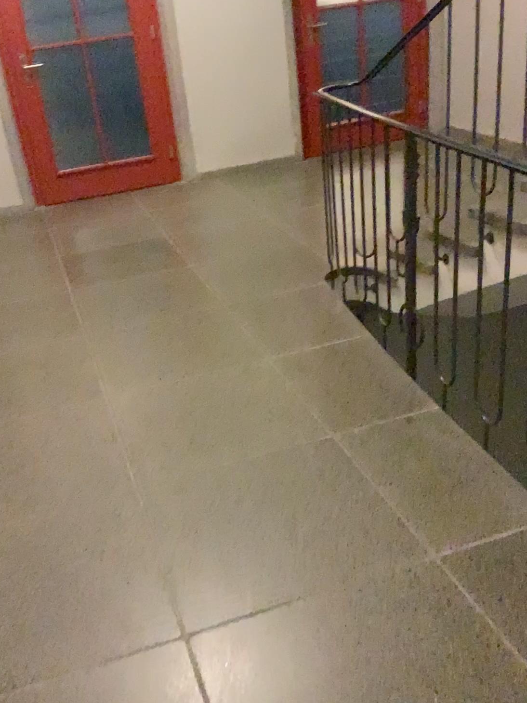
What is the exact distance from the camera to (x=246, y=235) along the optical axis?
4.79m

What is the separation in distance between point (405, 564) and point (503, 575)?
0.24 meters

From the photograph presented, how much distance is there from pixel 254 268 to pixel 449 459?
2088mm

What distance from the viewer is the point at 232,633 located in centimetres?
185

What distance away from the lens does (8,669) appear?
5.94 ft

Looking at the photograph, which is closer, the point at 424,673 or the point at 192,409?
the point at 424,673

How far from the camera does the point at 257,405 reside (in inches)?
112

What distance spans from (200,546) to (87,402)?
3.38 ft

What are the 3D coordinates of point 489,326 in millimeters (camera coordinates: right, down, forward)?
(684, -76, 2340)

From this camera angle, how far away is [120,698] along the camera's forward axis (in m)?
1.71

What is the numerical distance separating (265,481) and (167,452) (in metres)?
0.39

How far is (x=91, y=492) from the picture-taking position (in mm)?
2453

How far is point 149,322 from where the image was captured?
3.65m

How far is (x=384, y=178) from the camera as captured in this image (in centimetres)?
305

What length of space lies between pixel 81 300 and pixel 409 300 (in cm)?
194

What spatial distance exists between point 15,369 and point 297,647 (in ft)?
6.60

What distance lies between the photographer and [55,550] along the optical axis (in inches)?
86.8

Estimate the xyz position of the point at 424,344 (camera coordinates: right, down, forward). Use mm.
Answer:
(576, -26, 2761)

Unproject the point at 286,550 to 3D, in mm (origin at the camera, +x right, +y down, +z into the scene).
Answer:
(65, 552, 2116)
